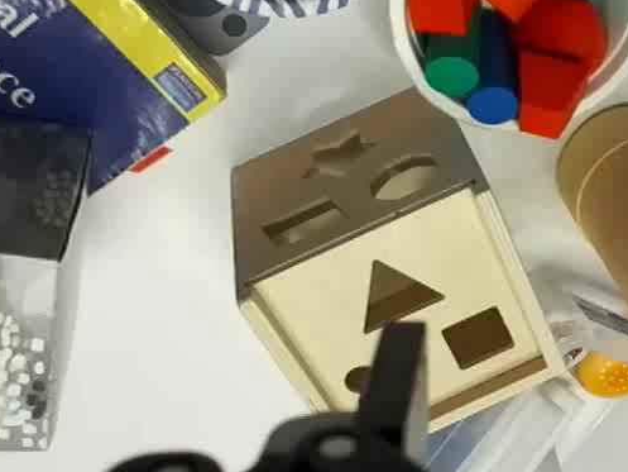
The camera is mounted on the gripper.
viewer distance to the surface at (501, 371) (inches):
21
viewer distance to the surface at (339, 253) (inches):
19
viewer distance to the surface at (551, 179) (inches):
25
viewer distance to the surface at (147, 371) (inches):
27
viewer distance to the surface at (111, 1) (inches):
19
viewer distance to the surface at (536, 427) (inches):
25
